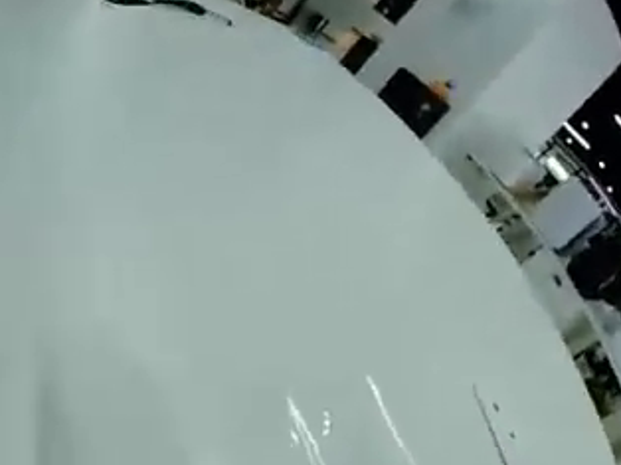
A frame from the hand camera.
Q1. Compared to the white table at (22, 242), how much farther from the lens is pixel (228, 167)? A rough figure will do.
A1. 191 millimeters

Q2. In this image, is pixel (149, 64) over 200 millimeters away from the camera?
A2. Yep

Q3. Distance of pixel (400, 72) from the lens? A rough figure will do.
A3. 2543 millimeters

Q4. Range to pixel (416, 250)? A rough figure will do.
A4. 531 millimeters

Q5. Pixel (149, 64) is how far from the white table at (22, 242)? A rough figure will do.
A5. 373 millimeters

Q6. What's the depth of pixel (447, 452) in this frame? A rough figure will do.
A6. 285 millimeters

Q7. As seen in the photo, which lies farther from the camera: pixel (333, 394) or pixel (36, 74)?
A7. Pixel (36, 74)

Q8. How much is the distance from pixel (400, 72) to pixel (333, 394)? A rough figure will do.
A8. 2637 millimeters

